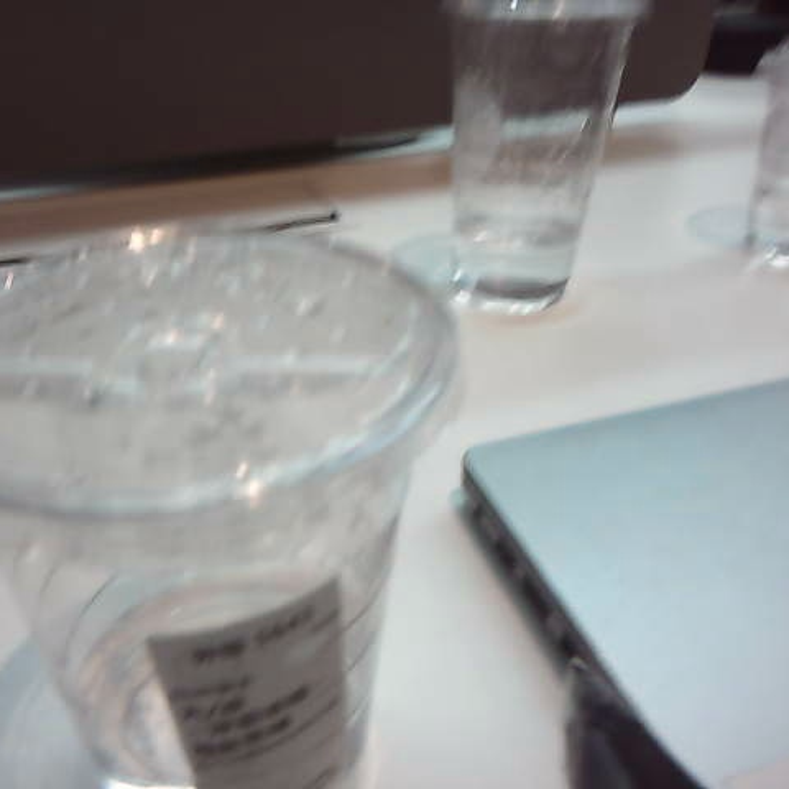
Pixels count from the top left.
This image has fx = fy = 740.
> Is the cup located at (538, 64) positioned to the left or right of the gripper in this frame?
Right.
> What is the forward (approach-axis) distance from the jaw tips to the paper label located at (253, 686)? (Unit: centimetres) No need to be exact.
Around 2 cm.
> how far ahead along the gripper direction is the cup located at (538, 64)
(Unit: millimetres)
Around 307 mm.
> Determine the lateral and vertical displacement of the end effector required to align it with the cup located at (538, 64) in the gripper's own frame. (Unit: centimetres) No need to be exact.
9 cm right / 5 cm up.
